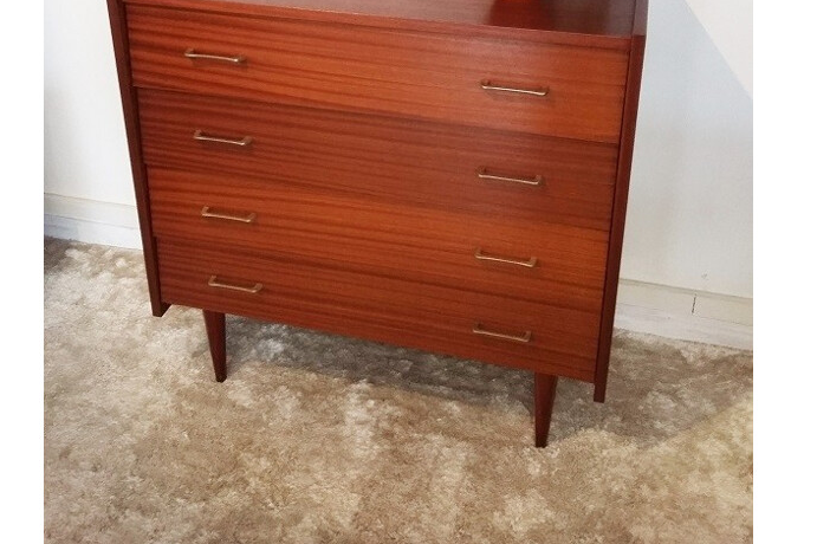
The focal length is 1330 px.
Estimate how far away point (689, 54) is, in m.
2.369
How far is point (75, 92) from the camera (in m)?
2.785
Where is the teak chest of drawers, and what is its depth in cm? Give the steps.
Position in the image: (386, 144)
Opposite edges: (116, 59), (622, 220)
Apparent span = sqrt((622 - 116)**2 + (220 - 59)**2) = 531 px
Actual span ~ 85.2 cm
Distance from the camera = focal length * actual span / apparent span = 1330 * 85.2 / 531 = 213.4 cm
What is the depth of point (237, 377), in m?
2.441
